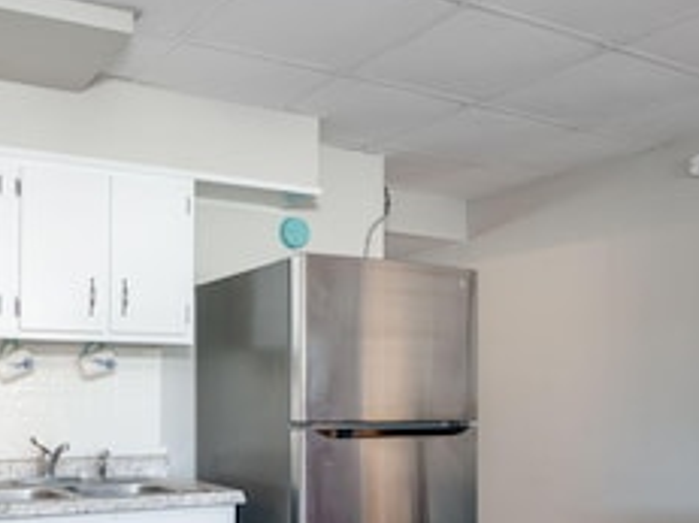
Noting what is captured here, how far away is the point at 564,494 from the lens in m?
4.47

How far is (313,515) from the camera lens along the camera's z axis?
2.84m

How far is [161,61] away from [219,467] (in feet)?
5.36

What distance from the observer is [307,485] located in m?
2.85

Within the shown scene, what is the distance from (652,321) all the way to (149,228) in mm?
2556

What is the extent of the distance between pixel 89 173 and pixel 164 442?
1.20 m

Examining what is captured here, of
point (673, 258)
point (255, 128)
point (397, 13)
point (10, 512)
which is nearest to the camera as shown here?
point (10, 512)

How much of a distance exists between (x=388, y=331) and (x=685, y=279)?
1.75 m

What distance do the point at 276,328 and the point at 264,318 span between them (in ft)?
0.31

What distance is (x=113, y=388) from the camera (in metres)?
3.32

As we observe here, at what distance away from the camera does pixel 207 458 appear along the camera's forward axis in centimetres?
337

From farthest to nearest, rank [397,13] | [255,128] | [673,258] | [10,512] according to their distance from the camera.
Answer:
[673,258] → [255,128] → [397,13] → [10,512]

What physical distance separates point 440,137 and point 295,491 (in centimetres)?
198

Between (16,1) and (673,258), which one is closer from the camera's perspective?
(16,1)

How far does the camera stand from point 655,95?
3724 mm

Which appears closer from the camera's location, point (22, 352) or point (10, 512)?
point (10, 512)

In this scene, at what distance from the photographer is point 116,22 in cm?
272

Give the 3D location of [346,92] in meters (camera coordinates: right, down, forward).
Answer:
(-0.05, -0.66, 3.49)

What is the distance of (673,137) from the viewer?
170 inches

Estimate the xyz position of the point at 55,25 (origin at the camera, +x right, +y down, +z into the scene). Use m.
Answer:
(-0.98, -0.75, 2.65)

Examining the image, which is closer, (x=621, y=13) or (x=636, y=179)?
(x=621, y=13)

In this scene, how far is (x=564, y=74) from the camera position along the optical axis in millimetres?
3448

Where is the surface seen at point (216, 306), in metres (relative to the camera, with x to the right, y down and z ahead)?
(-0.59, 0.21, 3.41)
